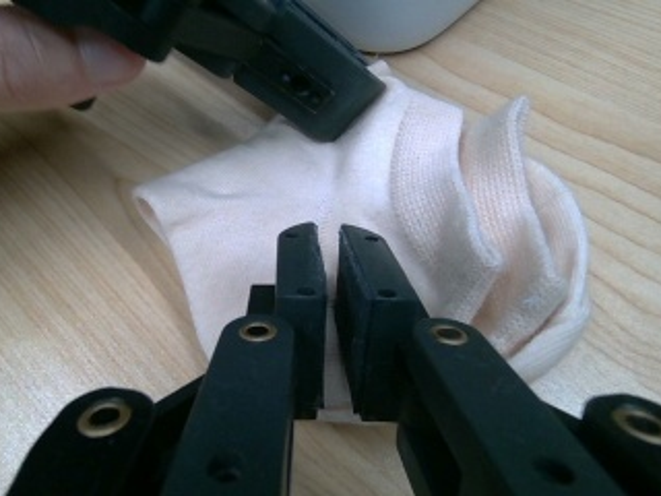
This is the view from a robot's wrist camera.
How much farther off is the surface at (527, 149) than the surface at (333, 40)?
[A] 0.057 m [B] 0.008 m [C] 0.015 m [D] 0.029 m
=> [D] 0.029 m
What depth does the camera see the surface at (131, 162) at?
[A] 0.075 m [B] 0.039 m [C] 0.143 m [D] 0.020 m
=> [C] 0.143 m
I want to know how far the surface at (614, 362) is from the camera.
[A] 0.032 m [B] 0.114 m [C] 0.061 m
=> [B] 0.114 m
Estimate the camera's range to the surface at (368, 89).
[A] 0.235 m [B] 0.122 m
=> [B] 0.122 m
